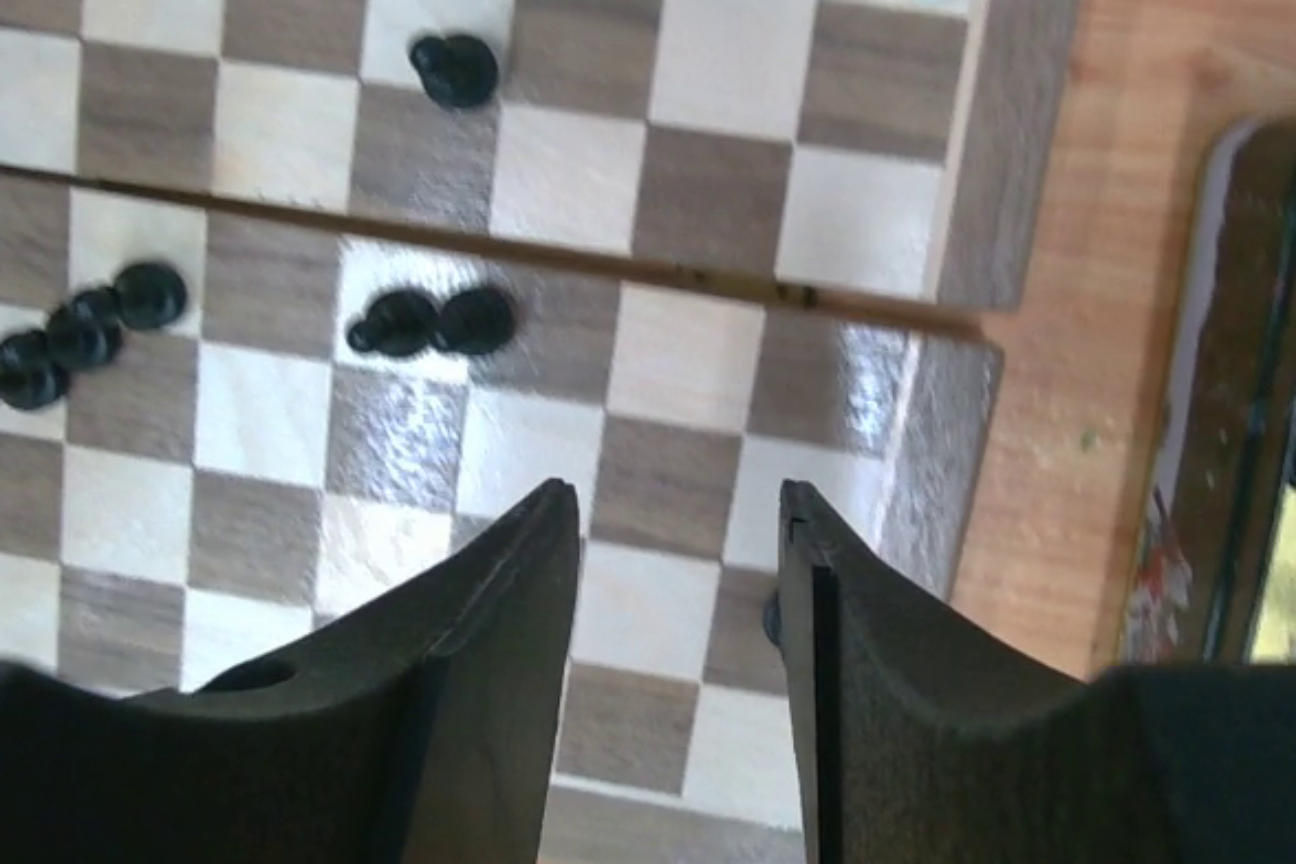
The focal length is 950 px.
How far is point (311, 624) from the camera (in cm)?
22.1
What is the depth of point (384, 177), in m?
0.201
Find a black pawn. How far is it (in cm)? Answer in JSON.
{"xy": [452, 62], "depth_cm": 19.0}
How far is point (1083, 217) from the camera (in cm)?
22.0
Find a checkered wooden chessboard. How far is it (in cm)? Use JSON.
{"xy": [89, 18], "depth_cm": 19.9}
